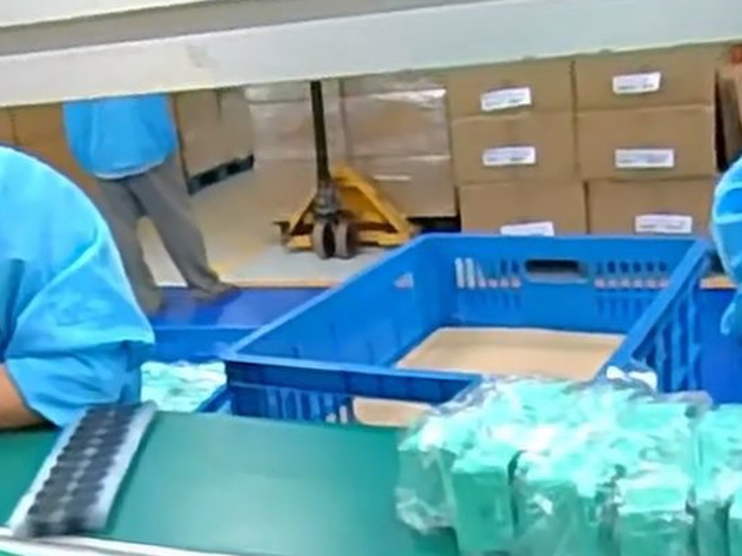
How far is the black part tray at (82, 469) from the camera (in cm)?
112.7
